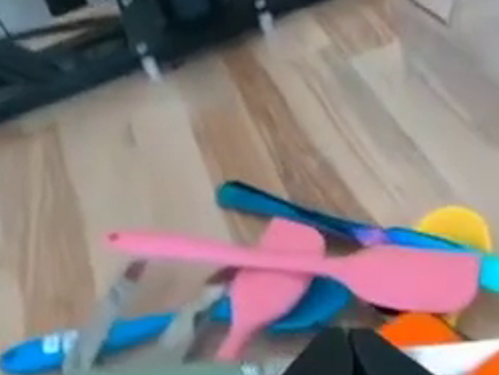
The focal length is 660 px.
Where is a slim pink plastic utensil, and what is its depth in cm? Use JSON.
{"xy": [409, 279], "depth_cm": 31.6}
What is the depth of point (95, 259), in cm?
41.1
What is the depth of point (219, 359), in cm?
31.7
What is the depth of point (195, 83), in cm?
53.3
